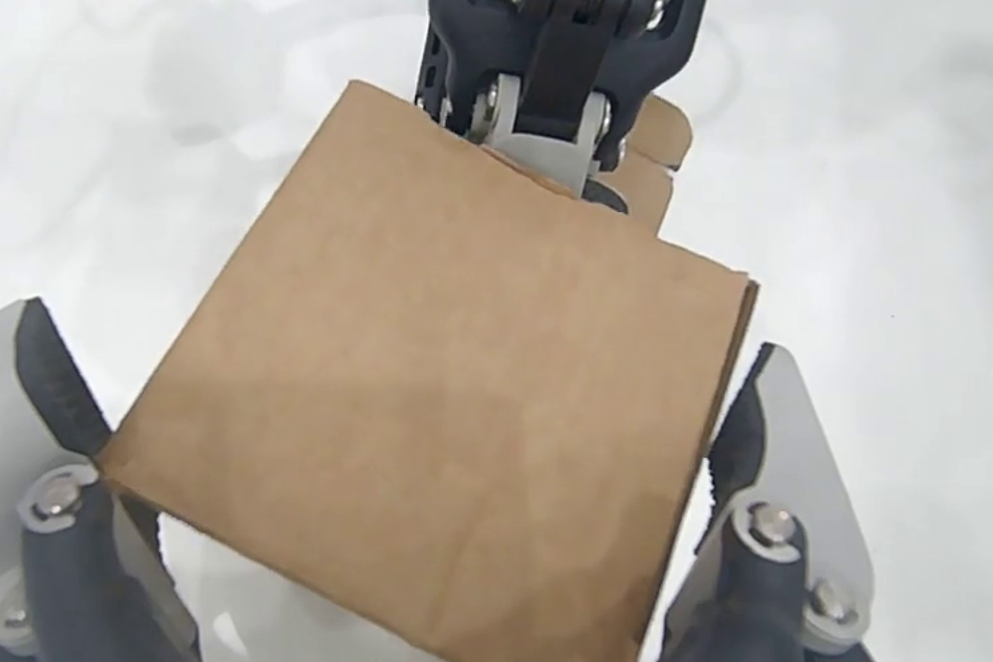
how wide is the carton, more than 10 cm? No
